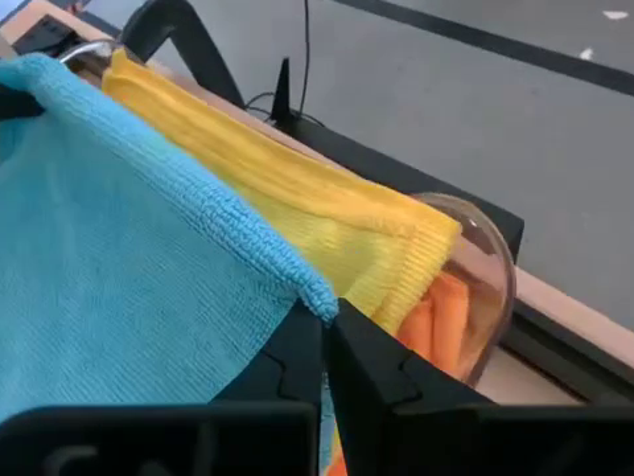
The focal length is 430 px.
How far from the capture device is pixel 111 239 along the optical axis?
167 millimetres

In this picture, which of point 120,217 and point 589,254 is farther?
point 589,254

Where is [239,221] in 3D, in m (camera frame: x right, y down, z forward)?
(-0.023, -0.005, 0.123)

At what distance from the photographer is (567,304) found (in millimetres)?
215

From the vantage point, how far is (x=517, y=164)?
4.281 feet

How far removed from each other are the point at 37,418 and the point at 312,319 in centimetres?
6.1

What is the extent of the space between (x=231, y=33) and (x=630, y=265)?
174.2cm

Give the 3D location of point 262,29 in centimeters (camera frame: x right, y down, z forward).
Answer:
(-24.6, -92.7, 189.0)

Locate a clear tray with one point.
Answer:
[490,251]

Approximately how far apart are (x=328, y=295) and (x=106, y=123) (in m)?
0.120

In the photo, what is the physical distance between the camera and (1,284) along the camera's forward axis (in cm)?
18.5

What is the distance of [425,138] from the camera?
1.428 m

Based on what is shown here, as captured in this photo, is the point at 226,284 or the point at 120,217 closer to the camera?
the point at 226,284

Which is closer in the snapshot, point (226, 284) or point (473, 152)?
point (226, 284)

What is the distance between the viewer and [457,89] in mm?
1500

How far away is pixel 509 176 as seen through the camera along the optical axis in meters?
1.292

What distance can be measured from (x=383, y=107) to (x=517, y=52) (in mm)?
488

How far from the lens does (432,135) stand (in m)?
1.429
